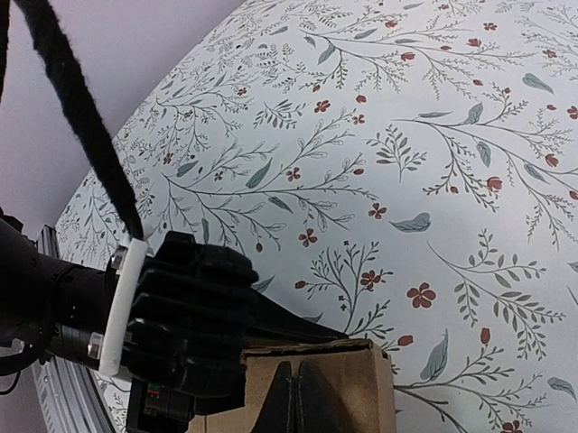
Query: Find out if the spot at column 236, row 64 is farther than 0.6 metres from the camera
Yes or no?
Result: no
